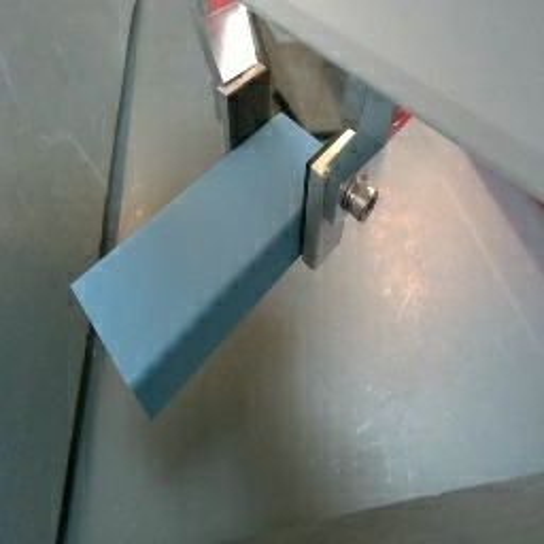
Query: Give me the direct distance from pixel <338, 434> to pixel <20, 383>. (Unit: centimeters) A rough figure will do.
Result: 14 cm
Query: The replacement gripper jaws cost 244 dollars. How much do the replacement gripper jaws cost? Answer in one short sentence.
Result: The replacement gripper jaws cost 244 dollars.
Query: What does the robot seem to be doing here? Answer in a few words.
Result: Gripping a block
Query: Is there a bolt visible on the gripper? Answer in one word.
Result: Yes
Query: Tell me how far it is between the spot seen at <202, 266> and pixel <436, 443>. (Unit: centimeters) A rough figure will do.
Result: Straight line: 13 cm.
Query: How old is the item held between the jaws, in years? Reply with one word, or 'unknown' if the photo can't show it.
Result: Unknown
